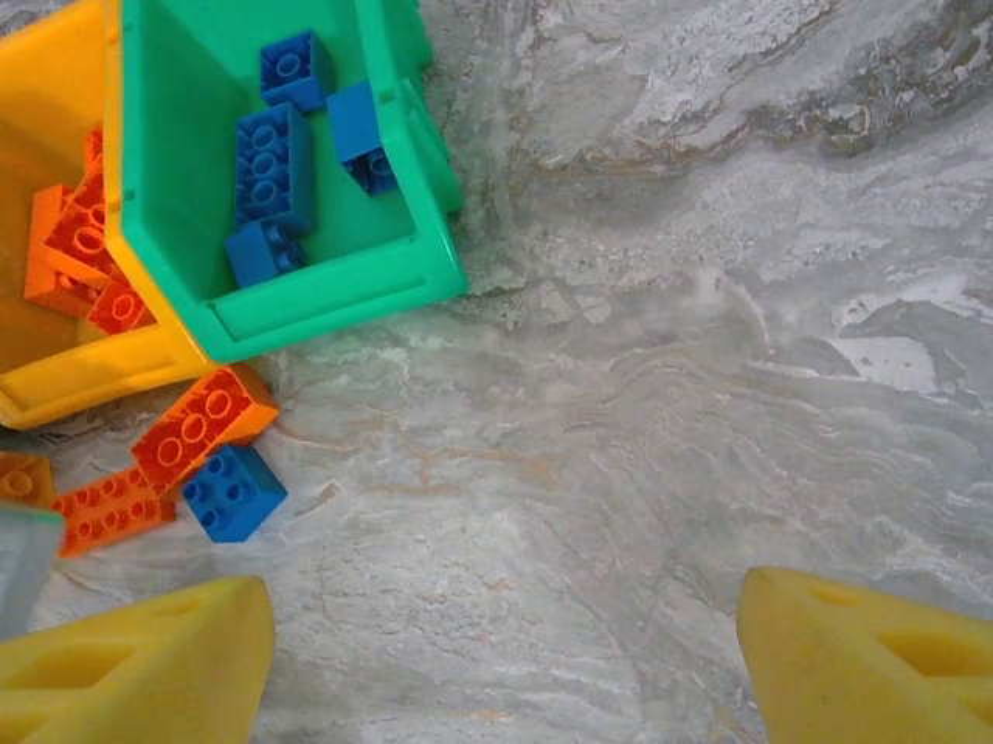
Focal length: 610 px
Q: With the camera held level facing north, which way from centre lies the blue brick at pixel 233,495, west or east?
A: west
Q: If you counted objects on each side of the photo's vertical midline, which side's count, left or right, would leave out the blue brick at pixel 233,495?
A: right
